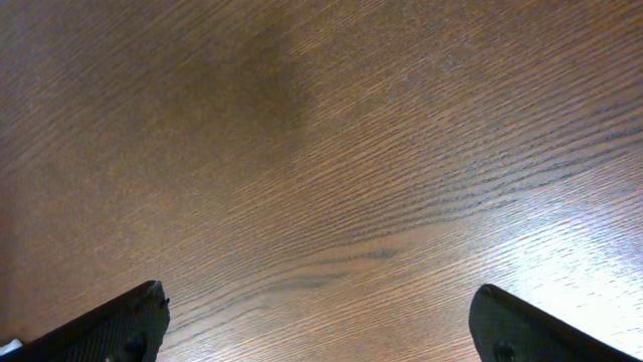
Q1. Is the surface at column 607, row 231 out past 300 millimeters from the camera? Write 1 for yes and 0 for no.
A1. 0

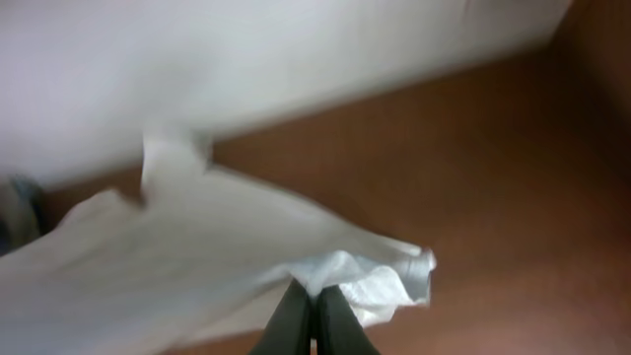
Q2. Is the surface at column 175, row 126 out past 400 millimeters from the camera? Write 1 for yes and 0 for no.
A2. 1

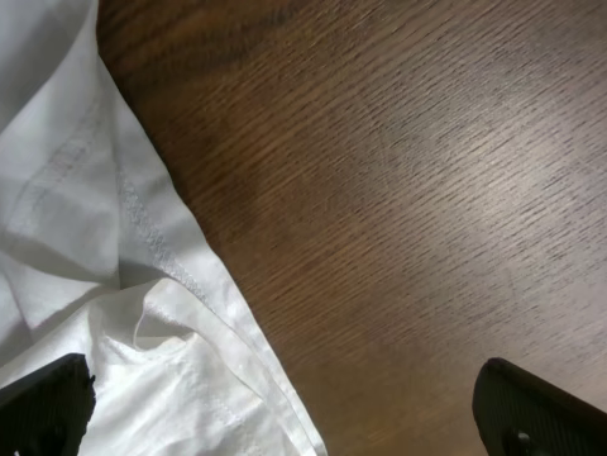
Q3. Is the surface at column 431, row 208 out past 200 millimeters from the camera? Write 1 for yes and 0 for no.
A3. 0

